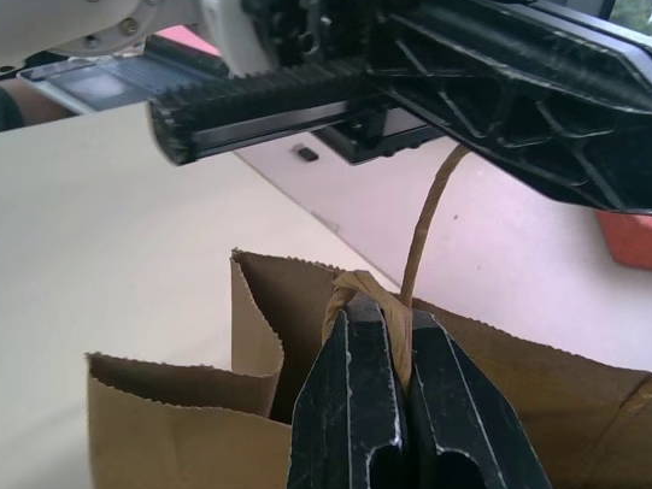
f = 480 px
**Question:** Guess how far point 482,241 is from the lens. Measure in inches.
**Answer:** About 16.1 inches

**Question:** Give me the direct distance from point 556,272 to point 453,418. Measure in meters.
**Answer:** About 0.366 meters

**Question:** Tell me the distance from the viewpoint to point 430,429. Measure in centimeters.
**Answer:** About 5.9 centimeters

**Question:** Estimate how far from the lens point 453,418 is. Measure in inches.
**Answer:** About 2.4 inches

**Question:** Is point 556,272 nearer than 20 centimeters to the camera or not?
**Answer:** No

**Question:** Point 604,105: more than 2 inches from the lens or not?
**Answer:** Yes

